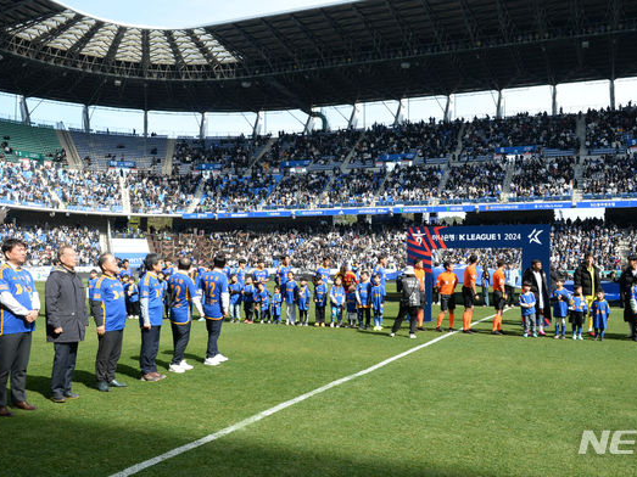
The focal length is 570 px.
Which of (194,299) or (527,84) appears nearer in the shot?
(194,299)

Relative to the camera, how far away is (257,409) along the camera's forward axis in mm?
6807

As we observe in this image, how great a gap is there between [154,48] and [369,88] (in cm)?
1829

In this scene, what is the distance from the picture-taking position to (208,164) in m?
55.8

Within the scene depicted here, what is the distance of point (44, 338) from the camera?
13456mm

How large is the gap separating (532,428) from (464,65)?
41.9m

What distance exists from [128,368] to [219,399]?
3032 millimetres

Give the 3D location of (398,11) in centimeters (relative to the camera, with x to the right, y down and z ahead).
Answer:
(527, -1487, 3702)

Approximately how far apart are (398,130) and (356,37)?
12.6 meters

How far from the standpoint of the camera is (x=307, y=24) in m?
39.4

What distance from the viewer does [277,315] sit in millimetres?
17026

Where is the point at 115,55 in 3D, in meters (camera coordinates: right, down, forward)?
(-16.67, -15.03, 46.53)

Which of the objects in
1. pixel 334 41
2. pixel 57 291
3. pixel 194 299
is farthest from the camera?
pixel 334 41

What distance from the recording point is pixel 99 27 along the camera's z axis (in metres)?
41.4

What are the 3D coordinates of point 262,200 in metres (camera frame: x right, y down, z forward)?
(-4.91, -3.37, 49.73)

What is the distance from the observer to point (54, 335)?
6.98 metres

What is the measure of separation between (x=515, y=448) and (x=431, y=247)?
46.8 ft

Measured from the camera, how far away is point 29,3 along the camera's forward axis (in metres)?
36.1

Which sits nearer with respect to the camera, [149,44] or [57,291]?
[57,291]

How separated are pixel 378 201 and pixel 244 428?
39597 millimetres

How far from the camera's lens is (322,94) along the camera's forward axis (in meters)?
52.1

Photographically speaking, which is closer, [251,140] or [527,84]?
[527,84]

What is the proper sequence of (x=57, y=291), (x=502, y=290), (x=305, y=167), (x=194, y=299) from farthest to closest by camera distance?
(x=305, y=167) → (x=502, y=290) → (x=194, y=299) → (x=57, y=291)
